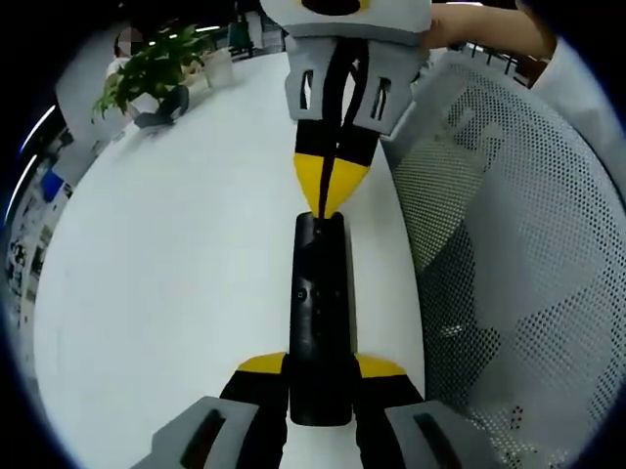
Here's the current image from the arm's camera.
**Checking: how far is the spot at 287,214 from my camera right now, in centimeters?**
19.7 centimeters

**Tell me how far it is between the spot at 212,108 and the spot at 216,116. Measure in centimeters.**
7.5 centimeters

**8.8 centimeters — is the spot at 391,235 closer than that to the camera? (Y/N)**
N

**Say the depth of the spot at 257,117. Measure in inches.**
11.8 inches

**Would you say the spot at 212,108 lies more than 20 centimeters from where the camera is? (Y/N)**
Y

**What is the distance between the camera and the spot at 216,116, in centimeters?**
32.5 centimeters

